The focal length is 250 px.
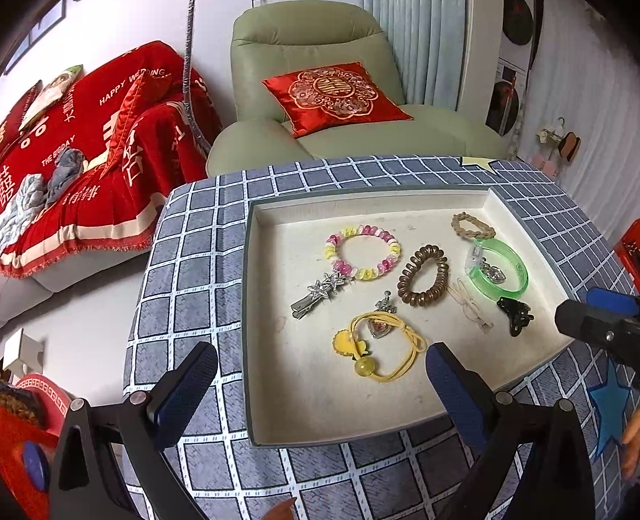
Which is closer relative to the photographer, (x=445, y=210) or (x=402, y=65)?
(x=445, y=210)

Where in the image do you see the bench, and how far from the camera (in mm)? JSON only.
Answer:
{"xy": [195, 246], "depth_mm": 244}

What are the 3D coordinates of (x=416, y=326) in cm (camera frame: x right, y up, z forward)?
(7.3, -5.0, 17.7)

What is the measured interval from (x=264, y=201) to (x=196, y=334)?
0.137 meters

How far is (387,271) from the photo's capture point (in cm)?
21.2

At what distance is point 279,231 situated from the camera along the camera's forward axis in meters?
0.252

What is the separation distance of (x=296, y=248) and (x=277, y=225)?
0.040 meters

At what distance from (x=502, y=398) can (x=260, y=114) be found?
42.11 inches

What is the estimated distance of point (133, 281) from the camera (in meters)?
0.905

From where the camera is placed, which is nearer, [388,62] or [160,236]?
[160,236]

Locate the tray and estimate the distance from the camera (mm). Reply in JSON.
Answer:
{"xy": [253, 319], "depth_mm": 170}

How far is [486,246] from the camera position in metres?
0.222

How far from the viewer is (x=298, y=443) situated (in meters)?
0.105

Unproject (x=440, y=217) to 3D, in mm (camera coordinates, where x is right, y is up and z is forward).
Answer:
(138, 51, 264)

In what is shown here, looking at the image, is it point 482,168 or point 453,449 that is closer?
point 453,449

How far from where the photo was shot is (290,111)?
74.0cm

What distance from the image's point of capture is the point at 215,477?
11.0 centimetres

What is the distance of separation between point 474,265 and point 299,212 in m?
0.178

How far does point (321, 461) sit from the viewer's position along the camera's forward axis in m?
0.121
